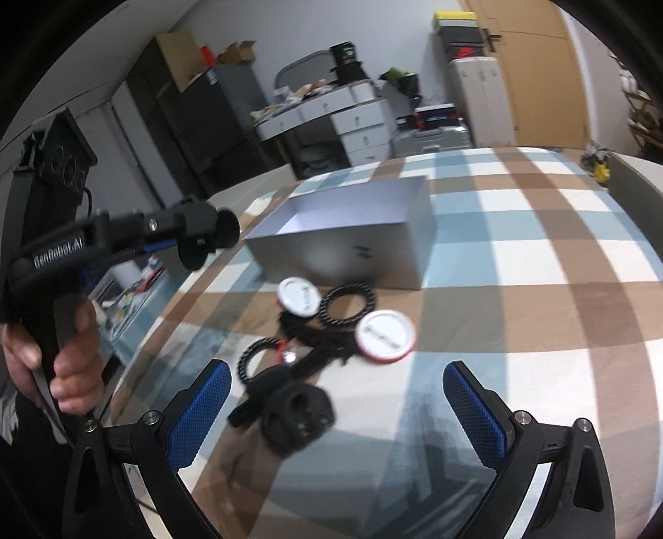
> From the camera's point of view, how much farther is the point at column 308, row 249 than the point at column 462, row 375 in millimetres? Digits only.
137
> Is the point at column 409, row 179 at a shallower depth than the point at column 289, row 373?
nope
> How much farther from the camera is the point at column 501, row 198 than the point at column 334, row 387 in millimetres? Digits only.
96
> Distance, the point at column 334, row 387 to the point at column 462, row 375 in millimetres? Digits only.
97
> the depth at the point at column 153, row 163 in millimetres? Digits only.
2154
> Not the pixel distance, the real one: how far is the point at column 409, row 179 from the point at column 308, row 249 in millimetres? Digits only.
122
